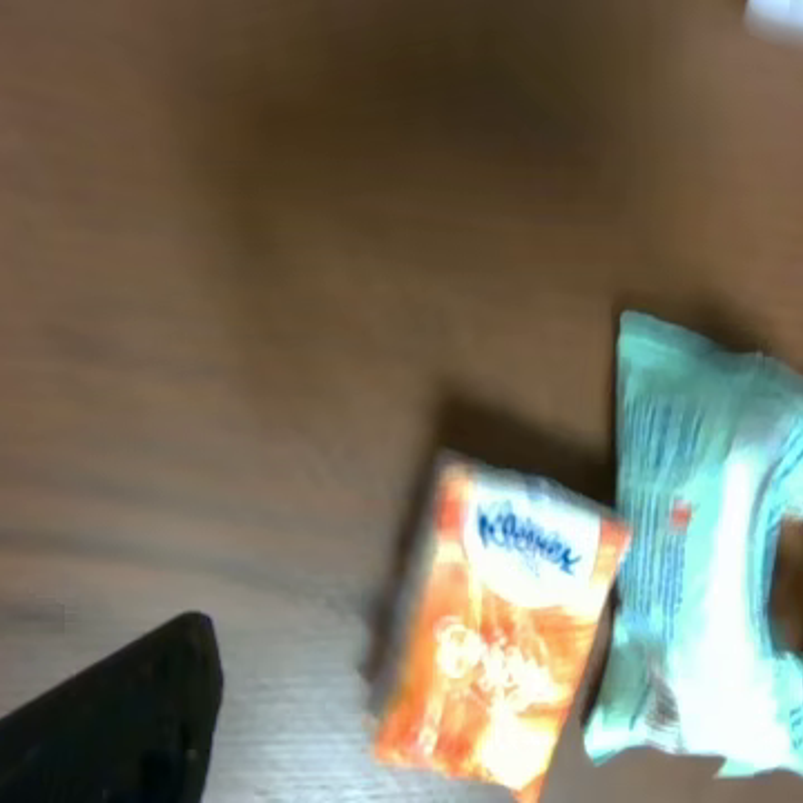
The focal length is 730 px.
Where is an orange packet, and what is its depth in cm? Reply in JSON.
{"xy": [527, 545], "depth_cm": 17.4}
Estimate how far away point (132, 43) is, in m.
0.173
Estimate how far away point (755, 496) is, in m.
0.169
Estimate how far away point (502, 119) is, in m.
0.197
